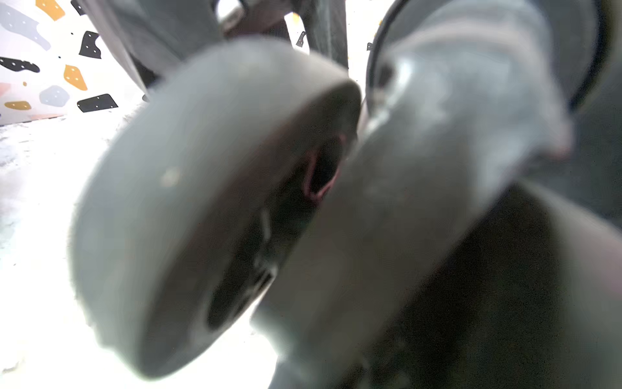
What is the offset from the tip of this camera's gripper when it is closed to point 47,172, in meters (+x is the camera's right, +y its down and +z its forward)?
(-0.317, -0.074, 0.170)

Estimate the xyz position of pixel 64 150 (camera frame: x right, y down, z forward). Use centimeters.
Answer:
(-33.0, -5.4, 29.6)

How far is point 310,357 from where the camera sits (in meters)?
0.062

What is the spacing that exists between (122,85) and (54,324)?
0.445m

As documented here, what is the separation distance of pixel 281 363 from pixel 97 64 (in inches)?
22.63

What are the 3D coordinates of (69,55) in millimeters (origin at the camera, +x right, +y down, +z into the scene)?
(-409, -221, 374)

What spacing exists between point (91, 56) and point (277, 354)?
57.1 cm

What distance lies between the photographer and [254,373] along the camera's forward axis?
6.44 inches

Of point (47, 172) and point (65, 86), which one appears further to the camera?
point (65, 86)

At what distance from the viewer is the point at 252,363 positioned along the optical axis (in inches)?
6.62

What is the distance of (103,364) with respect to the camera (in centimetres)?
15.5

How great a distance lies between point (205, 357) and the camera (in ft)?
0.544

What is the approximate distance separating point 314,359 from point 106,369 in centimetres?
18.4

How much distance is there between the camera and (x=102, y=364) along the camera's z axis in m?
0.155

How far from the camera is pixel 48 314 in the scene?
0.558 feet

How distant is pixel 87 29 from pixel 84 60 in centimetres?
4.9

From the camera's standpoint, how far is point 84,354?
0.514 ft

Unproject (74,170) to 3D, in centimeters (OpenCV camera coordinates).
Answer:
(-29.2, -2.6, 27.3)

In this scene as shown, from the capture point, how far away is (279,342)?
63mm

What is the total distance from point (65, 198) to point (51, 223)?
34 mm

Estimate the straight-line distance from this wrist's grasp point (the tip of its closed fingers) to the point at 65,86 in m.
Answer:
0.571
